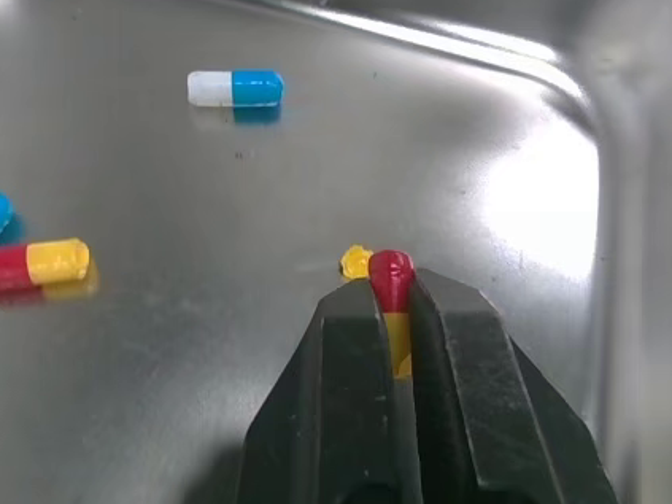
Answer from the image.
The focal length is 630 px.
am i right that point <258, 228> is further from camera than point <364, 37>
No.

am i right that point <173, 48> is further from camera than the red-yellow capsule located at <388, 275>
Yes.

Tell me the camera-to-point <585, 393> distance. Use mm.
107 millimetres.

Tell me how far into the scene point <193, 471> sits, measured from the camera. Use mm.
98 millimetres.

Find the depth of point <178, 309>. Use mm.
110 millimetres.

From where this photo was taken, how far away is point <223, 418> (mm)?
102 millimetres.

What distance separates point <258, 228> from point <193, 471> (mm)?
45 millimetres.

